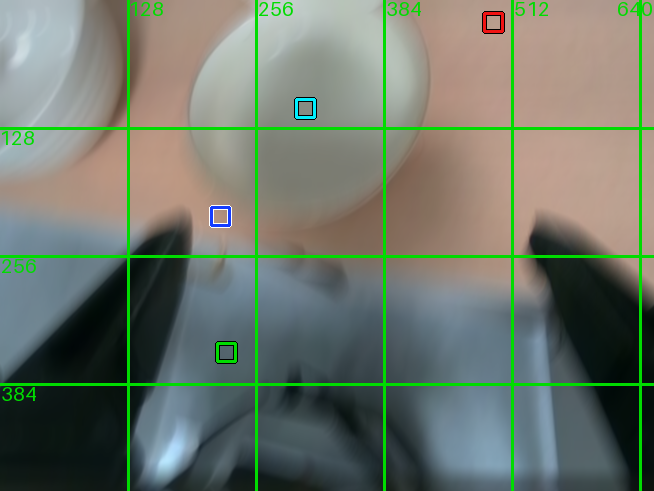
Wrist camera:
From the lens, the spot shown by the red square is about 9.6 inches away.
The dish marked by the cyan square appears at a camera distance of 9.9 inches.
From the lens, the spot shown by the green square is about 42.1 inches away.
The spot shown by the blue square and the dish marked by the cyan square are 3.1 inches apart.
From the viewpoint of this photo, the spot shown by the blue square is 10.4 inches away.
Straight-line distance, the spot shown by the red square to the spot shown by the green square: 38.0 inches.
